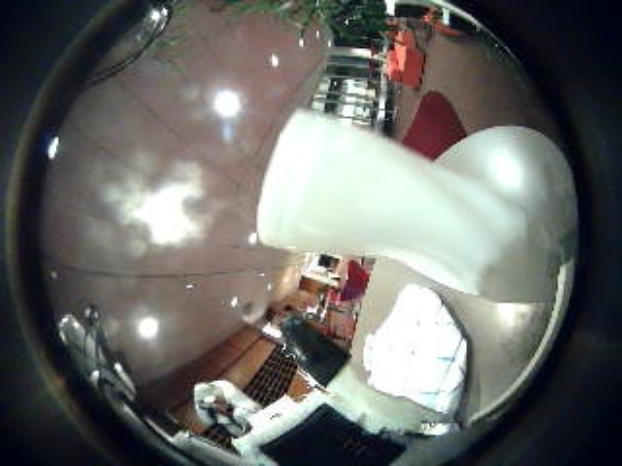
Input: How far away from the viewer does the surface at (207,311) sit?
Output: That's 2.53 m.
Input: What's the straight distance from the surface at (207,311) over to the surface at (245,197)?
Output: About 2.68 m.
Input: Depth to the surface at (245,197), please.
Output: Somewhere near 3.06 m.
